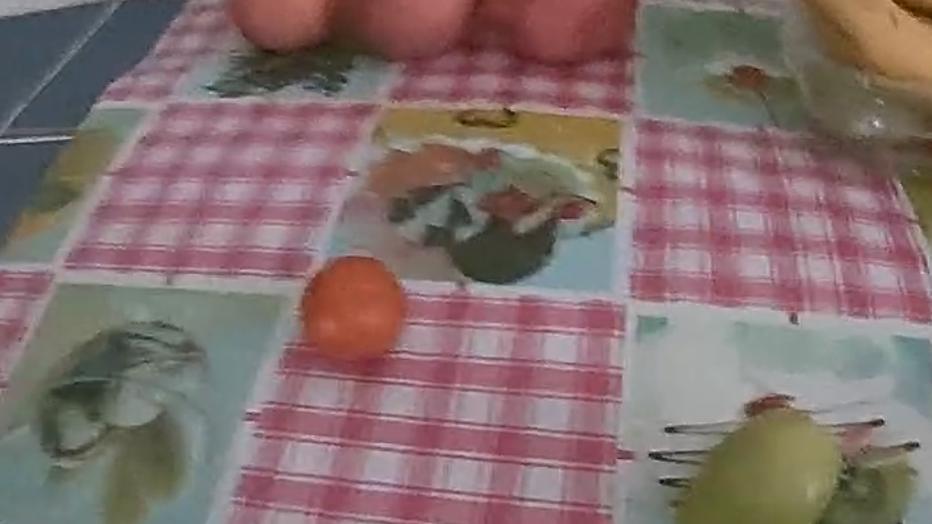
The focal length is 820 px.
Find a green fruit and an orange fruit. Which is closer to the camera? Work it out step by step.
Green fruit: pixel (763, 487), depth ≈ 21.7 cm
Orange fruit: pixel (351, 307), depth ≈ 26.9 cm
Depths: 21.7 < 26.9
Closer: green fruit
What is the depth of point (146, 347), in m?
0.296
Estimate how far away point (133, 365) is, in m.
0.291
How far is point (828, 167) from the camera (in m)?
0.350
